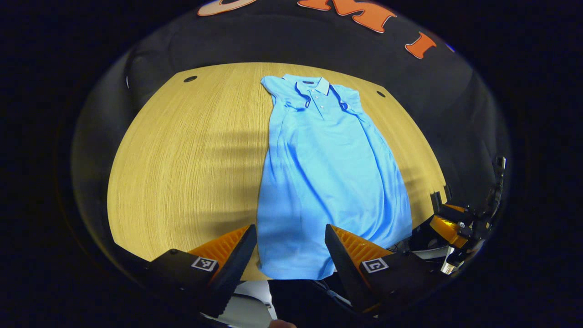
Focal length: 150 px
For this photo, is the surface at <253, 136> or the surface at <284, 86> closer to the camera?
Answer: the surface at <253, 136>
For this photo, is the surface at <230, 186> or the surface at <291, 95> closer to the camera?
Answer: the surface at <230, 186>
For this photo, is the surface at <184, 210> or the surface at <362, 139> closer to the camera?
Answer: the surface at <184, 210>
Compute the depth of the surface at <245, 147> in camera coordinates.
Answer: 26.8 cm
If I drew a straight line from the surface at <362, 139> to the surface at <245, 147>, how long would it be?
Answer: 28.2 cm
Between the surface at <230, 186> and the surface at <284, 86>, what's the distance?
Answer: 35.2 cm
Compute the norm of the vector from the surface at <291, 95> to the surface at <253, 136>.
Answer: 18.0 cm
